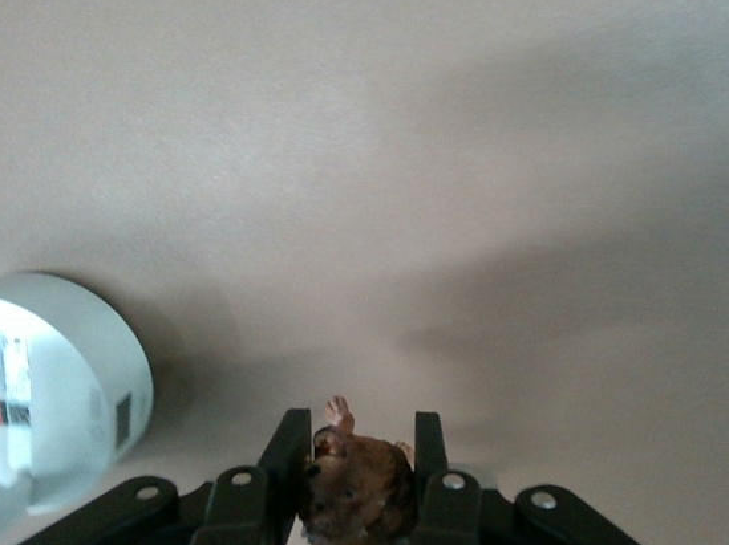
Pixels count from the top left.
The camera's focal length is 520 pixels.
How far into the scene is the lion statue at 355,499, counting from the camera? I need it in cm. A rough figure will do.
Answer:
13
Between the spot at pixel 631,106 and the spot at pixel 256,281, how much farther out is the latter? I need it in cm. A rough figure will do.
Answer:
5
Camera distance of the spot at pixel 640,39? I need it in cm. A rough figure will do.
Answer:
20
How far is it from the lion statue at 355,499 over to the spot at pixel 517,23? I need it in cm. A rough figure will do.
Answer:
19
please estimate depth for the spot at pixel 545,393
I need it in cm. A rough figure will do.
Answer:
25
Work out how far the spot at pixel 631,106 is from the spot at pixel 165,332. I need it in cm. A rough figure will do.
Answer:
25
